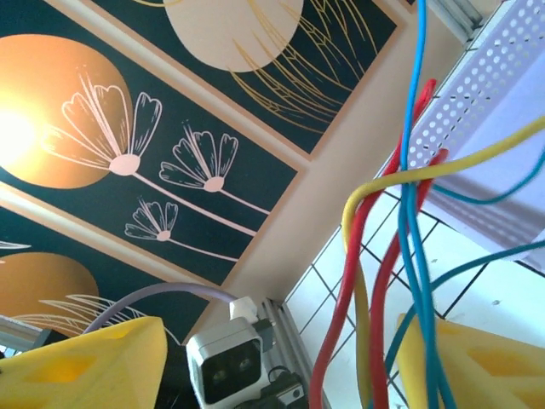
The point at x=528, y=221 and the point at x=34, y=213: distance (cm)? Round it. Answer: 77
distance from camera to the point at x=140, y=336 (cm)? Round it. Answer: 8
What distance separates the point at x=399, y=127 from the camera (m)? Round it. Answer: 0.73
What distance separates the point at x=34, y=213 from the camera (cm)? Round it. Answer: 62
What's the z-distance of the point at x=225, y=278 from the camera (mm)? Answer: 748
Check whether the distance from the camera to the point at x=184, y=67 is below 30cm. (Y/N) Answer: N
